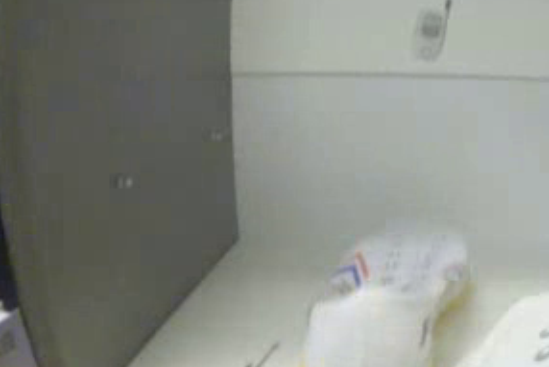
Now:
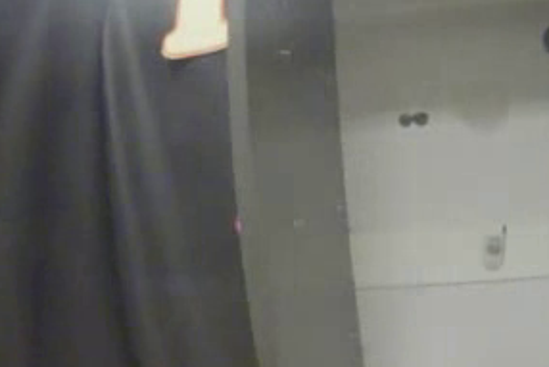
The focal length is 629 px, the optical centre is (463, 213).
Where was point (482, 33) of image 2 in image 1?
out of view
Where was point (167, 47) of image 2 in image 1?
out of view
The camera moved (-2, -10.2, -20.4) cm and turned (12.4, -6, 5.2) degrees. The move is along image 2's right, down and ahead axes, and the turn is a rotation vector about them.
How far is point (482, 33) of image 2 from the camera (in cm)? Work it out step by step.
Same point in image 1: out of view, so can't triangulate
Depth by eye ~ 71.5 cm
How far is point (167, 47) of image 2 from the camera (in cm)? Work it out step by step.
Same point in image 1: out of view, so can't triangulate
Depth by eye ~ 94.2 cm
